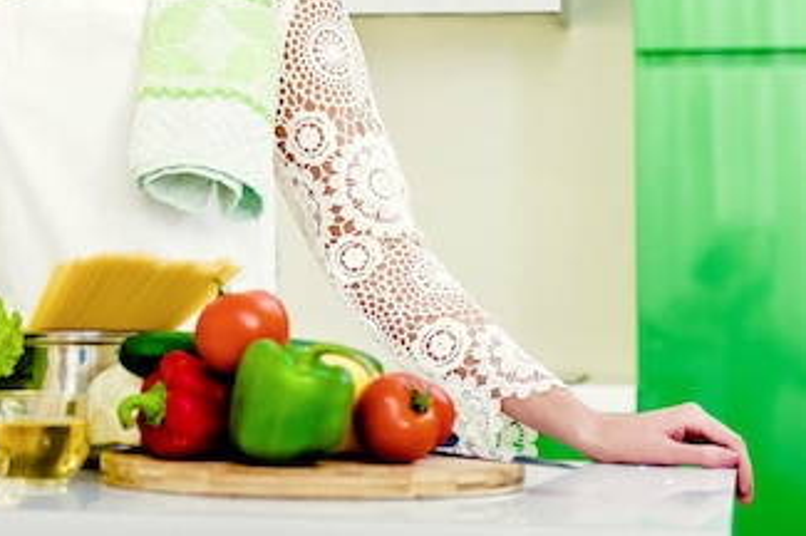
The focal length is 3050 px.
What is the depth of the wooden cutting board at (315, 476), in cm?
222.0
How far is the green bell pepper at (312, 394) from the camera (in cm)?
224.3
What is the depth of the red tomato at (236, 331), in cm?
229.8
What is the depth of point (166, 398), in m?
2.294
